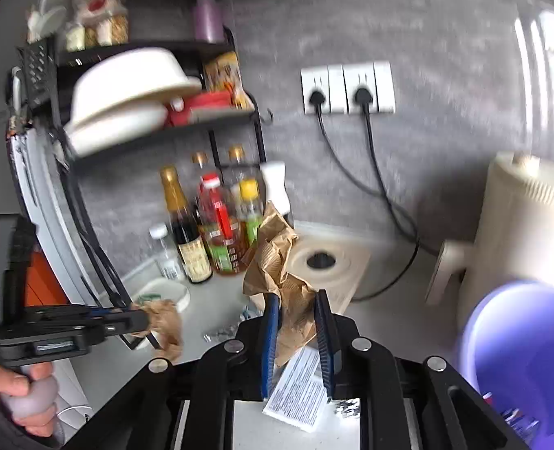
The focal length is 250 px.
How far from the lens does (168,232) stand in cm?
50.3

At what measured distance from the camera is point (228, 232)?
49.2 cm

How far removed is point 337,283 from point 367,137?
272mm

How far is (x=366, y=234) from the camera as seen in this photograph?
1.656 ft

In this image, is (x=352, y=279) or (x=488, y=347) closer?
(x=488, y=347)

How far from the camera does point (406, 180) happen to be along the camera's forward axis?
1.349ft

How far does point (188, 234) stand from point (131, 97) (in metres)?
0.298

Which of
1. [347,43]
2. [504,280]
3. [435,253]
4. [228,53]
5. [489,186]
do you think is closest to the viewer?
[504,280]

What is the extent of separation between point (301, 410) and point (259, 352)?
0.729ft

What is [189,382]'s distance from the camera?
6.3 centimetres

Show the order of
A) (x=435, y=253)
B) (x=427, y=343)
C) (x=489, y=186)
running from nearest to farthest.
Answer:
(x=489, y=186) < (x=427, y=343) < (x=435, y=253)

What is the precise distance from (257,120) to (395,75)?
299mm

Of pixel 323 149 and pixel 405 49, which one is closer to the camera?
pixel 405 49

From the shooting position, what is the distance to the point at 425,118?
1.122 ft

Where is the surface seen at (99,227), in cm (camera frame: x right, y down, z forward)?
(-36.4, 0.1, 41.8)

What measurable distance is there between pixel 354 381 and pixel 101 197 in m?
0.528

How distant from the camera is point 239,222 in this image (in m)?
0.522

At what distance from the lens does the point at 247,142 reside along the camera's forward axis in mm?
565

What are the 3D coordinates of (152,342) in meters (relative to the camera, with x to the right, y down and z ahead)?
(-0.192, 0.175, 0.316)

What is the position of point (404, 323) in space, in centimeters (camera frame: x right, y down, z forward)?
(19.7, 15.5, 33.3)

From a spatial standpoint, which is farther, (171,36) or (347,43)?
(171,36)

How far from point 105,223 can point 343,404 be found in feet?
1.716

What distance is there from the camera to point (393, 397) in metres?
0.048
